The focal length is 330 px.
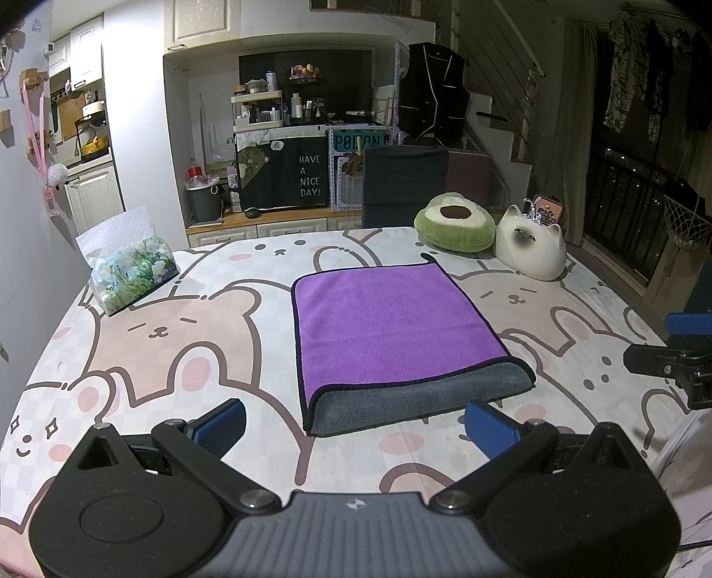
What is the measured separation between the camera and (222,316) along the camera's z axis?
51.0 cm

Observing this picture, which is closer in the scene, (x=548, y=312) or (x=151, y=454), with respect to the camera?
(x=151, y=454)

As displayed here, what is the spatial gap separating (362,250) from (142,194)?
6.424ft

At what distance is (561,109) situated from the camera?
2.120 m

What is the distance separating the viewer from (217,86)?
1.795 meters

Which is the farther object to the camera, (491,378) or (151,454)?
(491,378)

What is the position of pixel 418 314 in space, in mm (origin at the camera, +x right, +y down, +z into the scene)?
(100, -17, 515)

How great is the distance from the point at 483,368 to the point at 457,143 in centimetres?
210.4

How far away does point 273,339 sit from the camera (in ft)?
1.544

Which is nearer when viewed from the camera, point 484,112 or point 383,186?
point 383,186

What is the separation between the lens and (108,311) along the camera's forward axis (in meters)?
0.494

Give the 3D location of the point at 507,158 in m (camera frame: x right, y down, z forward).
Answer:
(1.163, -1.273, 2.108)

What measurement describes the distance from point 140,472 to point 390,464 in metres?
0.300

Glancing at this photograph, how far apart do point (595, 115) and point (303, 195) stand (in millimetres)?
2758

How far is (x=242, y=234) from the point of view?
7.098ft

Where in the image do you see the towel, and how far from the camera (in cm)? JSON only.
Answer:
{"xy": [396, 334], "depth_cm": 47.7}

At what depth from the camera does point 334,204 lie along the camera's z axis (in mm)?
2196

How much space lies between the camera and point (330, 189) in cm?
213.6
